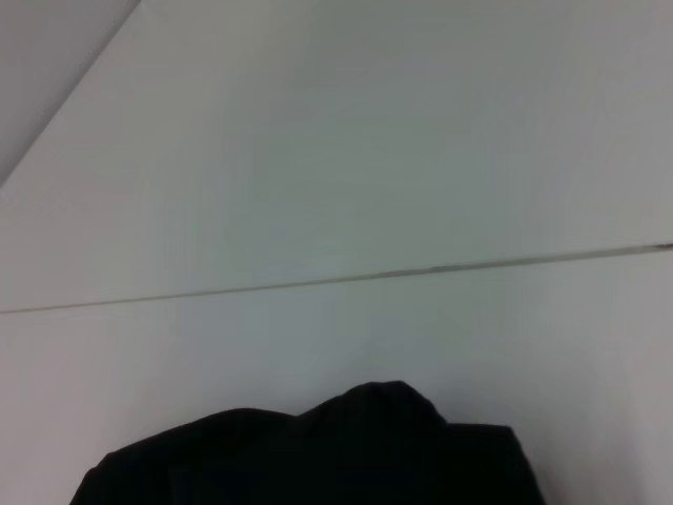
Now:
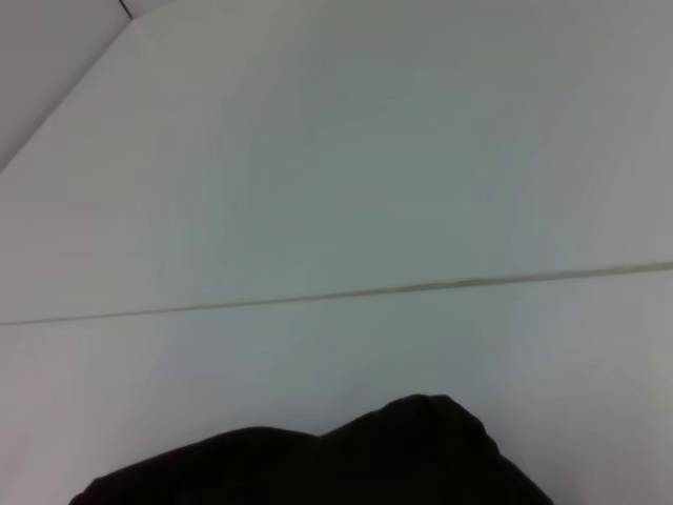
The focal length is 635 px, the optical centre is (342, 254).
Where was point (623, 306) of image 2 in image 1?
[573, 291]
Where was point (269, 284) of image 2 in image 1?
[264, 270]
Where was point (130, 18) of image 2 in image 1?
[137, 1]
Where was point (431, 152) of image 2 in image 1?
[413, 139]
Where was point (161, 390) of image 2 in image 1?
[168, 371]
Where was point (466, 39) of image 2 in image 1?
[451, 21]
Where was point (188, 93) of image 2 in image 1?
[192, 78]
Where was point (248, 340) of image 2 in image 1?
[245, 323]
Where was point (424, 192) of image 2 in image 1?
[405, 179]
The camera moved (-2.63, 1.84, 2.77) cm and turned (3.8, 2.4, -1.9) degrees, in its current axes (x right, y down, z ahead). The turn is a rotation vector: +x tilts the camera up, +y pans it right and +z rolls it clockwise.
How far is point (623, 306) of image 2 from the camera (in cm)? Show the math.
In image 1: (573, 291)
Lens distortion: small
Corrected for the turn = (573, 291) rotated by (-3.8, -2.4, 1.9) degrees = (543, 340)
Parallax in x = 543 - 623 = -80 px
Pixels from centre = 543 - 342 = 201 px
Depth = (focal length * move right - pixels from centre * move ahead) / parallax = (635 * (-2.63) - 201 * 2.77) / (-80) = (-1670.05 - 556.77) / (-80) = -2226.82 / (-80) = 27.8 cm
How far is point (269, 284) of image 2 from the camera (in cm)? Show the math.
In image 1: (264, 270)
Lens distortion: small
Corrected for the turn = (264, 270) rotated by (-3.8, -2.4, 1.9) degrees = (235, 309)
Parallax in x = 235 - 269 = -34 px
Pixels from centre = 235 - 342 = -107 px
Depth = (focal length * move right - pixels from centre * move ahead) / parallax = (635 * (-2.63) - (-107) * 2.77) / (-34) = (-1670.05 - (-296.39)) / (-34) = -1373.66 / (-34) = 40.4 cm
